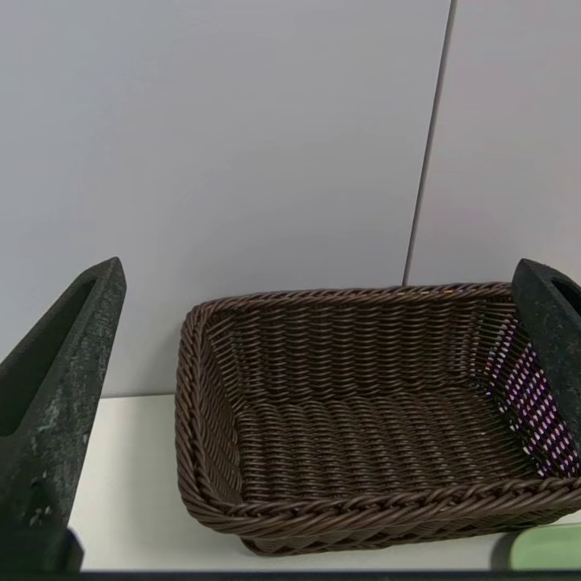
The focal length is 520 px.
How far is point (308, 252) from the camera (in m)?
0.416
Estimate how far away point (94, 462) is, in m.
0.421
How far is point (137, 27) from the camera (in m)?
0.317
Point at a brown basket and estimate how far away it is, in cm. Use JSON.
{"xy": [371, 432], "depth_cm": 43.3}
